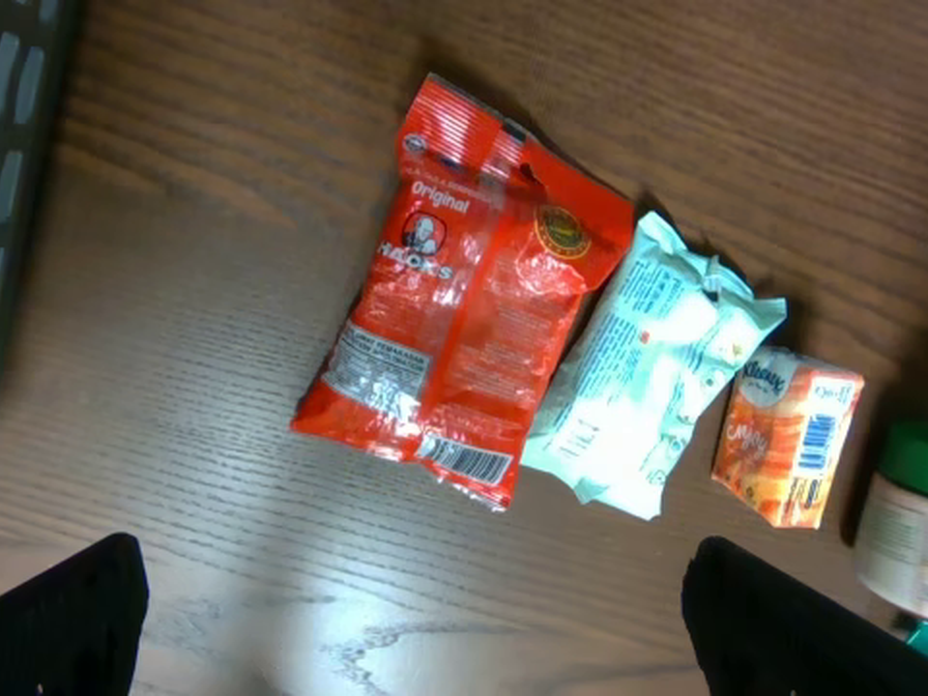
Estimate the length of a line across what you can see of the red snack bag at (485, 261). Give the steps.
Physical size ≈ 15.0 cm
Endpoints: (408, 459), (533, 139)
Apparent size = √((533 - 408)² + (459 - 139)²) = 344 px
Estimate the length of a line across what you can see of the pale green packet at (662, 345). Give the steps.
Physical size ≈ 12.6 cm
Endpoints: (572, 485), (717, 261)
Apparent size = √((717 - 572)² + (485 - 261)²) = 267 px
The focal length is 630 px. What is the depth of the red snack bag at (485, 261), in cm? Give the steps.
Distance from the camera = focal length × physical size / apparent size = 630 × 15.0 / 344 = 27.5 cm
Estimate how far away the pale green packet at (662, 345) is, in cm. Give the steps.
Distance from the camera = focal length × physical size / apparent size = 630 × 12.6 / 267 = 29.7 cm
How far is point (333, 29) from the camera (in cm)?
26.9
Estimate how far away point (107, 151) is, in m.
0.273
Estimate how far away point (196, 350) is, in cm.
29.6
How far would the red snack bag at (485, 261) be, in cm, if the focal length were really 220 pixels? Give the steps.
Distance from the camera = focal length × physical size / apparent size = 220 × 15.0 / 344 = 9.6 cm
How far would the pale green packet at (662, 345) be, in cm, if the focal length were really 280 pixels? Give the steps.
Distance from the camera = focal length × physical size / apparent size = 280 × 12.6 / 267 = 13.2 cm
